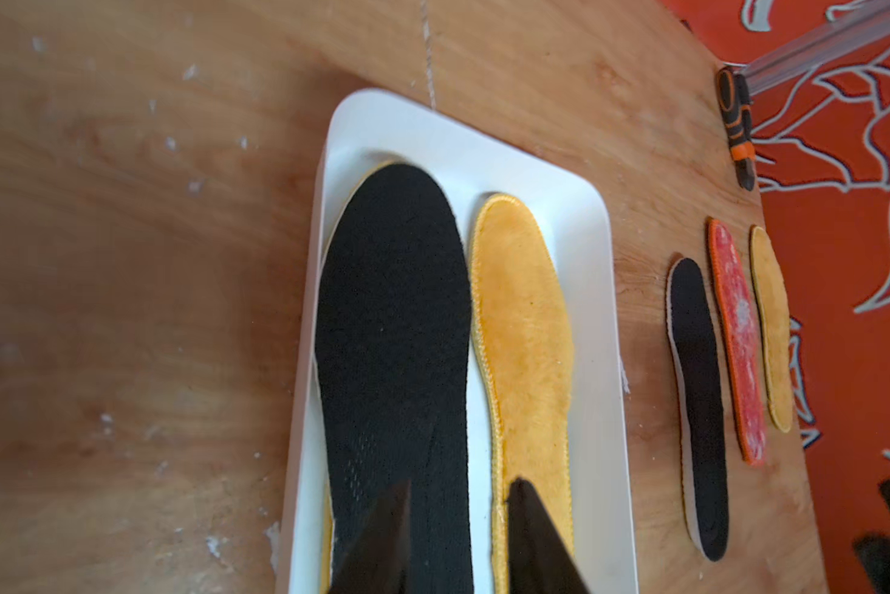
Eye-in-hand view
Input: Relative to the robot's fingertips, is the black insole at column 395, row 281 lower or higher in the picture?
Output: higher
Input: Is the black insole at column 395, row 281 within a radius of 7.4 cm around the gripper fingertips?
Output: no
